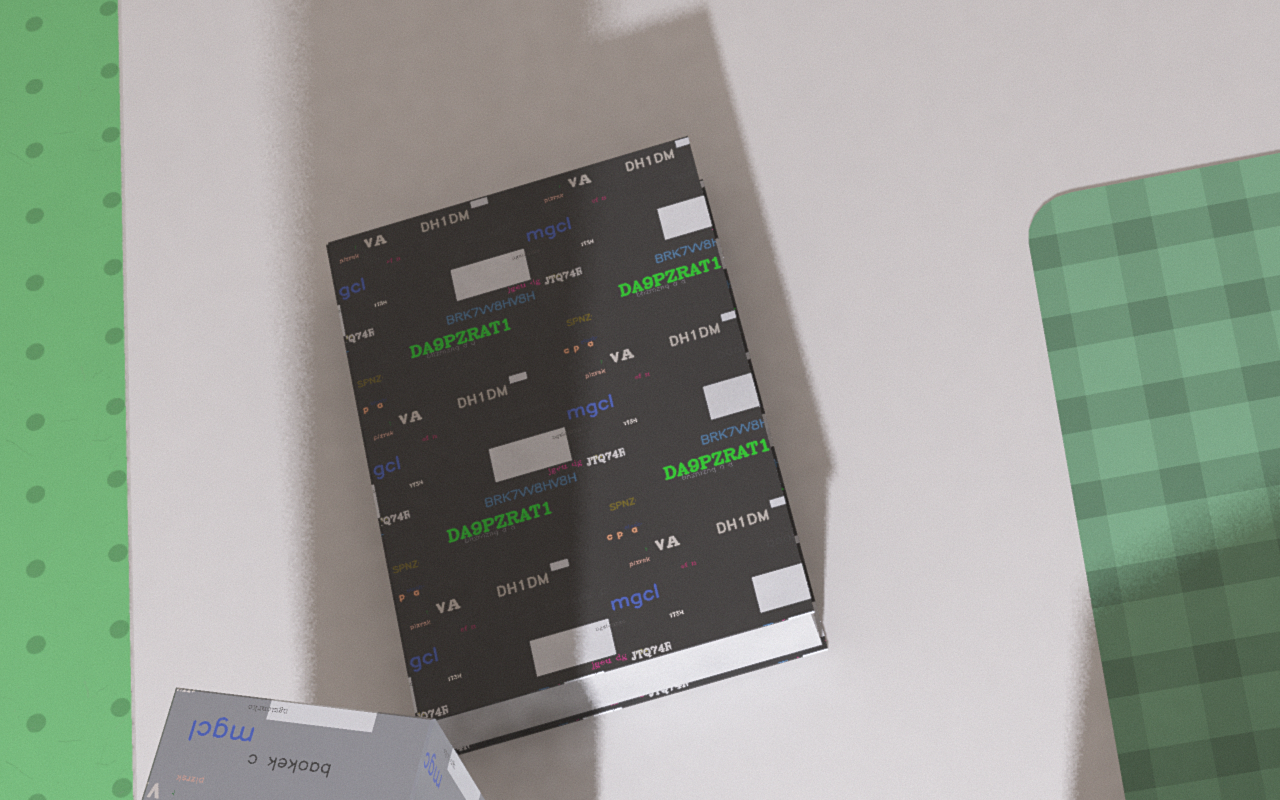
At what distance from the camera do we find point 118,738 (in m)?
1.989

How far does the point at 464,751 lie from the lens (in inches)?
42.79

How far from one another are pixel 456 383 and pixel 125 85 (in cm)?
21.0

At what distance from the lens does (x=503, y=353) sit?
1127mm

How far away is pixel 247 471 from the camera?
1.158m

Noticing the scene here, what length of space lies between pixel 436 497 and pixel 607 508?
0.057 m

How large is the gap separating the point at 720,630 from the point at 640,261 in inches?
5.53

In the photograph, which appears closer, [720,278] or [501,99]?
[720,278]

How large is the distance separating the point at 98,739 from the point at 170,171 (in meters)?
0.824

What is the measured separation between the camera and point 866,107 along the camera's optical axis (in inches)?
46.45

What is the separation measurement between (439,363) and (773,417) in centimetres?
11.1

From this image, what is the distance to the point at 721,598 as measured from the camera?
1065mm

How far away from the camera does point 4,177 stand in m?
2.214

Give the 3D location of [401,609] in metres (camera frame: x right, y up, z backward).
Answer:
(-0.075, -0.066, -1.087)

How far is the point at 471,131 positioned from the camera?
3.969ft

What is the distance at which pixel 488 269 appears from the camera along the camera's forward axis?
1145 millimetres

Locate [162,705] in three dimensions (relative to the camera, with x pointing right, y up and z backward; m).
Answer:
(-0.155, -0.099, -1.119)

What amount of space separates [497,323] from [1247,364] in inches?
9.58

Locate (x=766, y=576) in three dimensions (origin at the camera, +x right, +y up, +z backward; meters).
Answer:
(0.039, -0.055, -1.066)

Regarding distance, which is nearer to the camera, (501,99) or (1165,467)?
(1165,467)

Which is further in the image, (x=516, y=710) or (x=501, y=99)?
(x=501, y=99)
